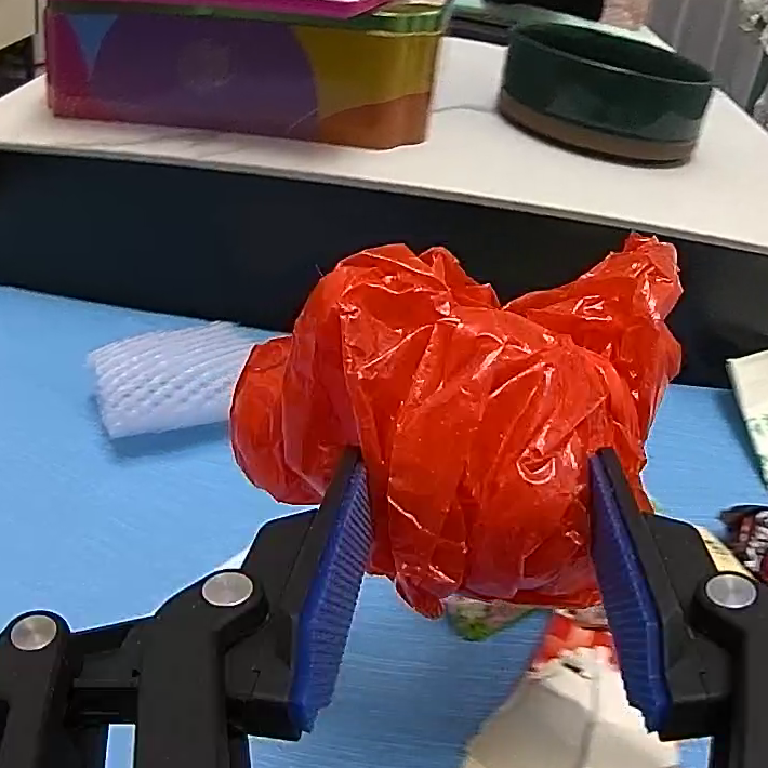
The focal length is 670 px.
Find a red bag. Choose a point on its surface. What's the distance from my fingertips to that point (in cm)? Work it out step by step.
Where the fingertips would meet: at (482, 471), depth ≈ 13.1 cm
Red bag: at (473, 405), depth ≈ 11.1 cm
Ahead = object depth − fingertip depth = 11.1 − 13.1 = -2.0 cm
Right of the fingertips ≈ -0.1 cm
Down from the fingertips ≈ -1.7 cm
Total distance = √(ahead² + right² + down²) = √((-2.0)² + (-0.1)² + (-1.7)²) = 2.6 cm
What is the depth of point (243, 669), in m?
0.065
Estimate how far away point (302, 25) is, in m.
0.306
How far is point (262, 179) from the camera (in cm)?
31.7
